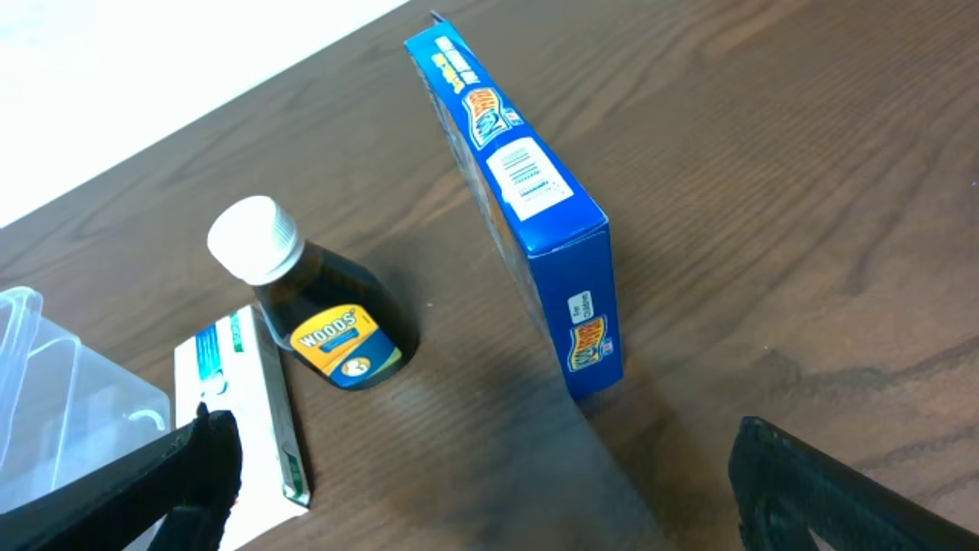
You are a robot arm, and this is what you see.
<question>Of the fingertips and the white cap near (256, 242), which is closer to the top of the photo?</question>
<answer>the white cap near (256, 242)</answer>
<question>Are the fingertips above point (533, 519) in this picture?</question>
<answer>yes</answer>
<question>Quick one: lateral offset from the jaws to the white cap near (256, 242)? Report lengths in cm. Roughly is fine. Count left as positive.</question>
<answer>9</answer>
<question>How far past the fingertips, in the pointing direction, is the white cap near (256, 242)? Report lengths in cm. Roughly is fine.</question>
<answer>10</answer>
